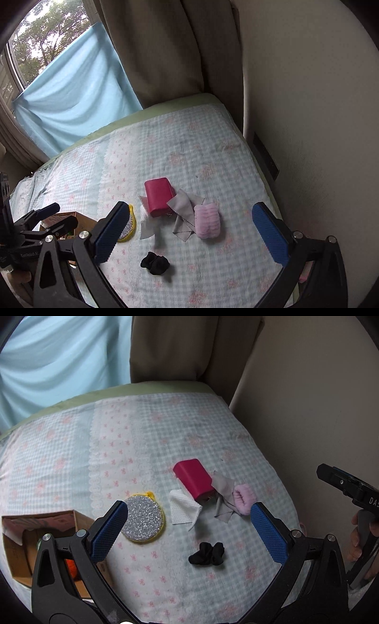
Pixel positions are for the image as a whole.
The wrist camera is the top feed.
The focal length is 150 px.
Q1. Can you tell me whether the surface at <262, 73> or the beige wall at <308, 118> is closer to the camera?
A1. beige wall at <308, 118>

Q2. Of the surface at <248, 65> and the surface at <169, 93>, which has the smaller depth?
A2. surface at <248, 65>

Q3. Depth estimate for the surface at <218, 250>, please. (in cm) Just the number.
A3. 28.4

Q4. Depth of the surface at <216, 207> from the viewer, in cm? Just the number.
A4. 32.4

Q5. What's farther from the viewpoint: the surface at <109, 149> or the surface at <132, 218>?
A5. surface at <109, 149>

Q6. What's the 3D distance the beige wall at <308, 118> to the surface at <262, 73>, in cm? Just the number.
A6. 25.9

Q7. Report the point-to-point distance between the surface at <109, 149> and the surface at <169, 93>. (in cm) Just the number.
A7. 40.9

